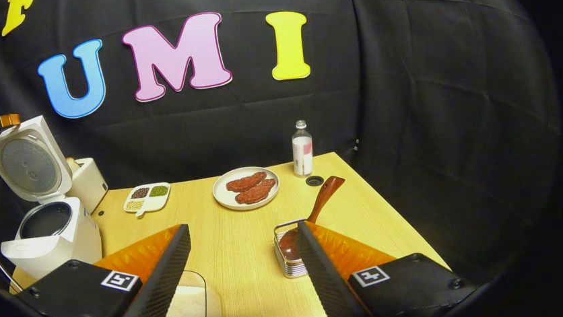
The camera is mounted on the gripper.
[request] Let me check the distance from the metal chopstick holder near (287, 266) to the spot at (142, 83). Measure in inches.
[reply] 29.3 inches.
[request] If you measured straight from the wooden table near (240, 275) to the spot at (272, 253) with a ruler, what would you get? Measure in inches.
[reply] 3.5 inches.
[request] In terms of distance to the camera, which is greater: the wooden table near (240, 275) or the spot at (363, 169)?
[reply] The spot at (363, 169).
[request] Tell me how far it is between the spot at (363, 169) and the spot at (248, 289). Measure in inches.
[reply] 35.0 inches.
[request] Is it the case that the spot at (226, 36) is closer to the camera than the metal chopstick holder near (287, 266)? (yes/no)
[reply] No.
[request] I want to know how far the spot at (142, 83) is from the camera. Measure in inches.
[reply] 22.9 inches.
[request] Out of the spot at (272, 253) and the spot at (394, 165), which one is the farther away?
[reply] The spot at (394, 165).
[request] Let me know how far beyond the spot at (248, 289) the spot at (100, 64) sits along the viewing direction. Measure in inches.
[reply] 5.3 inches.
